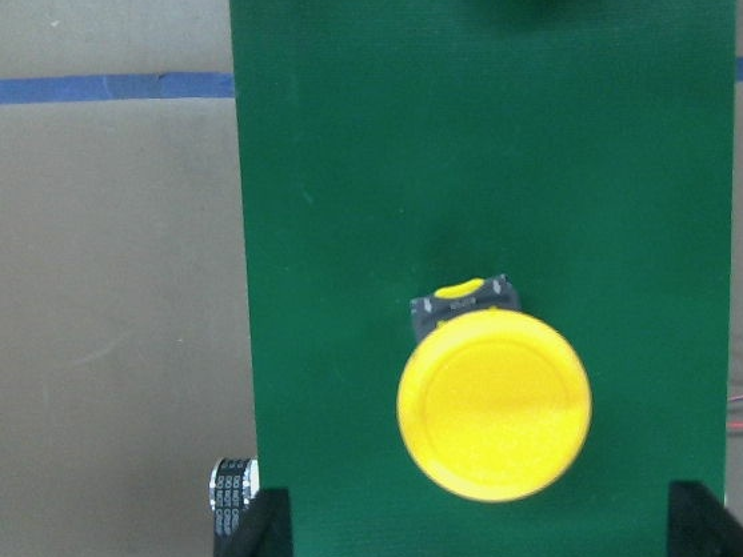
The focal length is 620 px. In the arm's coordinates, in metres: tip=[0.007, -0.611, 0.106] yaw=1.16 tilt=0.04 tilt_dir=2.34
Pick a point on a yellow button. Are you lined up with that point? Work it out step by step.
Yellow button: at (494, 395)
Where the gripper would land: (475, 497)
Gap right in the picture ≈ 0.005 m
Gap up in the picture ≈ 0.028 m
Picture right, in the arm's axes = (cos(yaw), sin(yaw)) = (cos(1.16), sin(1.16)) = (0.399, 0.917)
Picture up, in the arm's axes = (-sin(yaw), cos(yaw)) = (-0.917, 0.399)
Move = gap right × picture right + gap up × picture up = 0.005 × (0.399, 0.917) + 0.028 × (-0.917, 0.399) = (-0.024, 0.016) m
New position = tip + move = (0.007, -0.611) + (-0.024, 0.016) = (-0.017, -0.595) m
Length of the move = √((-0.024)² + 0.016²) = 0.029 m
Lined up (within 0.02 m)? 0.029 ≥ 0.02, so no
